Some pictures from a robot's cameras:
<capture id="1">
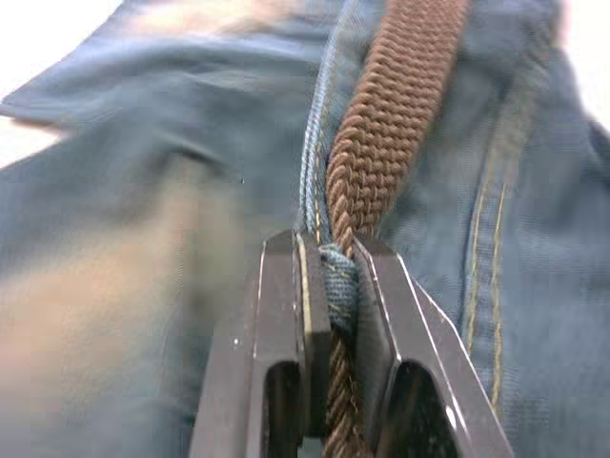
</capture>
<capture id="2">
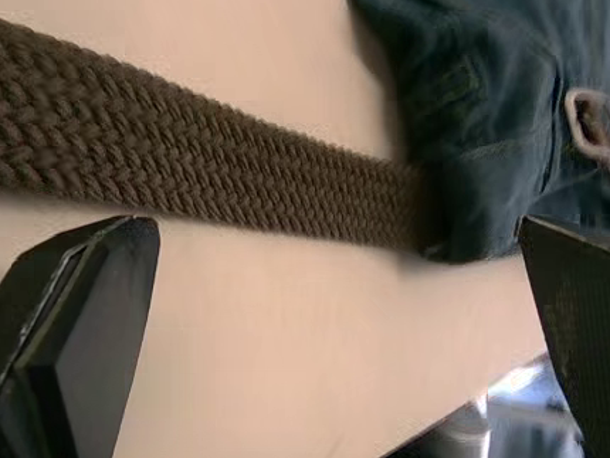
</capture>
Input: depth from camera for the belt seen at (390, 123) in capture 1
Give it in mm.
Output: 109
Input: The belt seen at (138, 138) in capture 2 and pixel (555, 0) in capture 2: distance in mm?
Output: 256
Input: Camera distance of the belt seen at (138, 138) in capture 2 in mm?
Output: 123
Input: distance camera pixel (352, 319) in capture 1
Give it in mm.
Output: 73
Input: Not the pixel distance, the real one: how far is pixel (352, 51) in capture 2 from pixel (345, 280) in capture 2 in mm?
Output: 73
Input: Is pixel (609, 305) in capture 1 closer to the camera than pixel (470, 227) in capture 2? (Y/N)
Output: Y
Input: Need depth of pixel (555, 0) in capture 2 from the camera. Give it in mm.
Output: 288
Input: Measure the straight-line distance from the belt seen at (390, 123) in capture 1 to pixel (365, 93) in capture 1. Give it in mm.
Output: 11
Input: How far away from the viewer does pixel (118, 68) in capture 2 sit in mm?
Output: 120
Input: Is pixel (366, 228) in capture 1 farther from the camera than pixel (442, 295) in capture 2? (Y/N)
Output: N
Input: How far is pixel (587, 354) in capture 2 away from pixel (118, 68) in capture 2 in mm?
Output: 105
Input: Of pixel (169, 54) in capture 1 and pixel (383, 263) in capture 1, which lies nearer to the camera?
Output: pixel (383, 263) in capture 1
